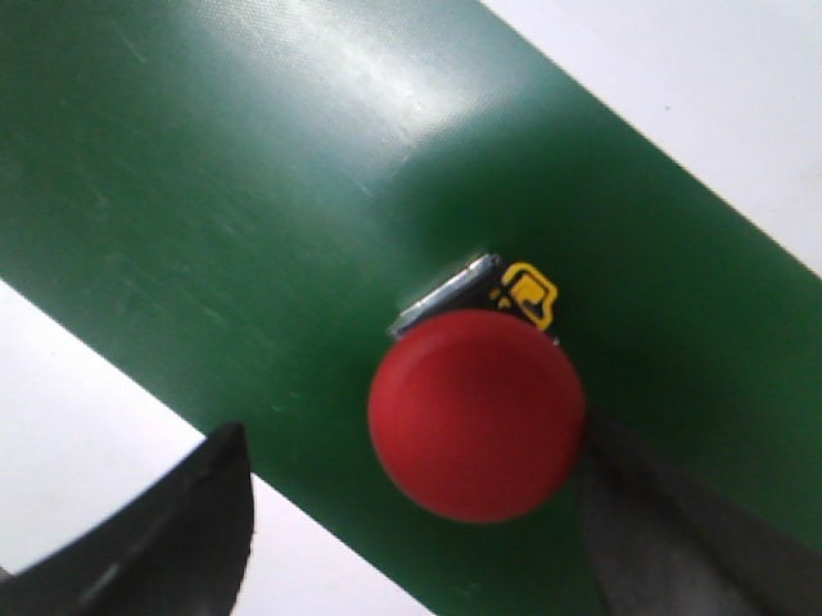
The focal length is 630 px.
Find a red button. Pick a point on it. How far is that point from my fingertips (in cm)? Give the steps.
Where the fingertips would meet: pixel (422, 466), depth: about 11.7 cm
Red button: pixel (478, 401), depth: about 11.1 cm
Ahead = object depth - fingertip depth = 11.1 - 11.7 = -0.6 cm
Right of the fingertips: about 1.0 cm
Down from the fingertips: about -1.3 cm
Total distance = sqrt(ahead^2 + right^2 + down^2) = sqrt((-0.6)^2 + 1.0^2 + (-1.3)^2) = 1.7 cm
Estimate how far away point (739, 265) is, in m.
0.170
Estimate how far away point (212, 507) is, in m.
0.093
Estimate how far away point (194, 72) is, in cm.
17.5
